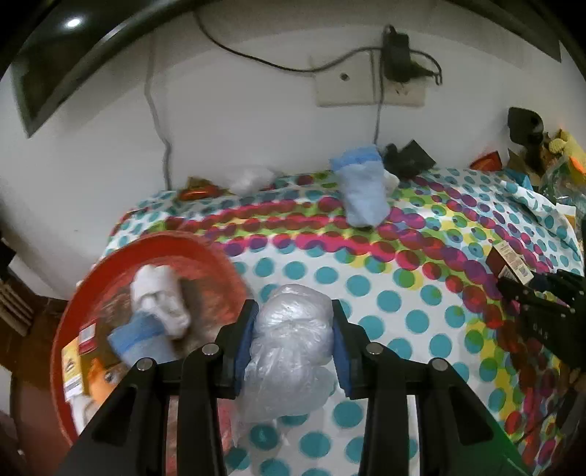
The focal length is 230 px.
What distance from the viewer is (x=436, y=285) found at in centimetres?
19.6

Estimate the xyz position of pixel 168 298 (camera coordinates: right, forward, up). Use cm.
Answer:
(-12.4, 19.8, -5.0)

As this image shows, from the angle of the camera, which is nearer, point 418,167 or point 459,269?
point 459,269

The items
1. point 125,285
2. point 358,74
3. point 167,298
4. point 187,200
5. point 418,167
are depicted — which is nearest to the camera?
point 167,298

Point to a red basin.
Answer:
(84, 289)

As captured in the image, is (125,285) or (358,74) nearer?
(358,74)

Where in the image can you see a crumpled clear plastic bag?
[290, 348]

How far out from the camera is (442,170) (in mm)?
325

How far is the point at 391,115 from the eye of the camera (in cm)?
27.8

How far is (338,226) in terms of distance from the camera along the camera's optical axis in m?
0.273

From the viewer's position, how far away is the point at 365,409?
13.7cm

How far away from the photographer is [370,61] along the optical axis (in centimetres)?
21.3

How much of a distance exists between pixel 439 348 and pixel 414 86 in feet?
1.113

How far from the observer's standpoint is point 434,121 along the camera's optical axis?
0.896 feet

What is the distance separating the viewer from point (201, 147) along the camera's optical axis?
1.072 feet

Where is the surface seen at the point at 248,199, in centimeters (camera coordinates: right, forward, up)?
(-6.9, 34.4, 7.6)

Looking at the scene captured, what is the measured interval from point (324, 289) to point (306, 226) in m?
0.094

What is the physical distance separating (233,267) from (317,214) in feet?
0.456

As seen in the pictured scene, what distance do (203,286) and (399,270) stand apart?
218mm
